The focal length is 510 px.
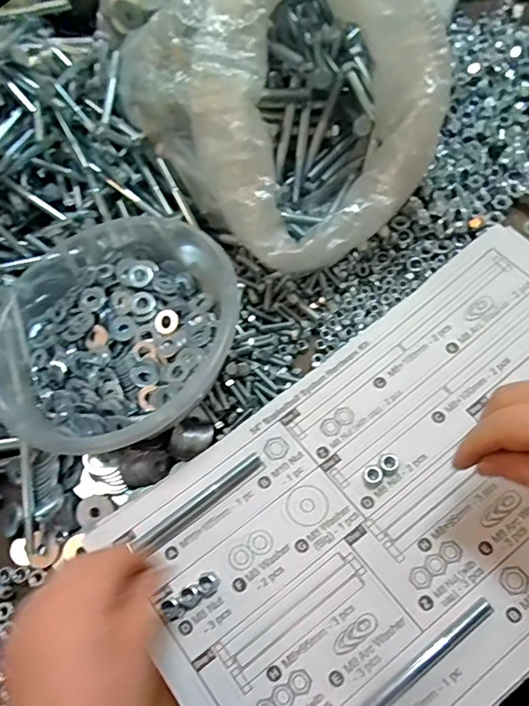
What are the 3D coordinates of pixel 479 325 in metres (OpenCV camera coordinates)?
(0.161, -0.017, 0.384)

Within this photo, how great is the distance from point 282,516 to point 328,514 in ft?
0.102

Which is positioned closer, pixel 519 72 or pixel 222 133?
pixel 222 133

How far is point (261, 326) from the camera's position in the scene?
43.9cm

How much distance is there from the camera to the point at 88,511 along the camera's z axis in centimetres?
37.3

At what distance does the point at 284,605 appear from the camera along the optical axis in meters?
0.303

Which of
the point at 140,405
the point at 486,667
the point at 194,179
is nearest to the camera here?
the point at 486,667

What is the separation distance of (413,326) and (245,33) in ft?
0.770

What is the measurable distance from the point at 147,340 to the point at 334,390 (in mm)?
153

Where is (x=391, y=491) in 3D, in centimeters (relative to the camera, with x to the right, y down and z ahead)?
(8.7, 9.6, 33.3)

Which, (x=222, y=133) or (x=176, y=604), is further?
(x=222, y=133)

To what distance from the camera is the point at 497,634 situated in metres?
0.278

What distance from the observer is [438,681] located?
0.269 meters

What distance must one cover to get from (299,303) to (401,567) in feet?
0.758

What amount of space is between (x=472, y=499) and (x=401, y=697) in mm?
133

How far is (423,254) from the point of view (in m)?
0.460

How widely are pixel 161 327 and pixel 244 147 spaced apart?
142 mm

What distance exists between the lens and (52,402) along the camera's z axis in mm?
385

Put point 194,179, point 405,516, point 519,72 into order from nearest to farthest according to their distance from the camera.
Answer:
point 405,516, point 194,179, point 519,72

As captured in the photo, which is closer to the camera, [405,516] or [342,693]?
[342,693]

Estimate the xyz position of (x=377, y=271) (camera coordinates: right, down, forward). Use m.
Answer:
(0.099, -0.067, 0.459)

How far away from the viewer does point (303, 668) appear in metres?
0.281

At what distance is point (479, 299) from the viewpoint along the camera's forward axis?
392 millimetres
